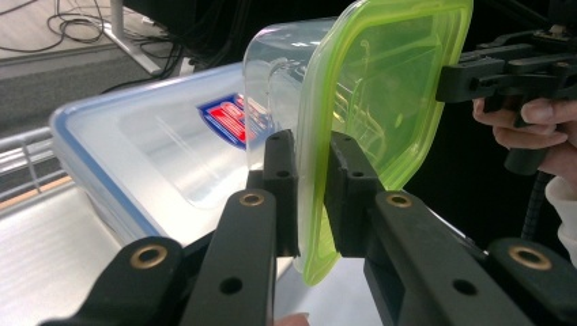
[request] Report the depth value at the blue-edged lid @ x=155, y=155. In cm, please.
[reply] 18.5 centimeters
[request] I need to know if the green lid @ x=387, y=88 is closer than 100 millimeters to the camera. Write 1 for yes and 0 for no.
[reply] 0
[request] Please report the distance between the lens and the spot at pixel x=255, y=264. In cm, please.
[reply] 5.6 centimeters
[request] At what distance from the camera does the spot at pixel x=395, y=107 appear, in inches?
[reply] 7.8 inches
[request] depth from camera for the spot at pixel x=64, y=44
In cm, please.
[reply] 153.7 centimeters
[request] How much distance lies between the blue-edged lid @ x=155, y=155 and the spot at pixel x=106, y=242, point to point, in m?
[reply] 0.070 meters
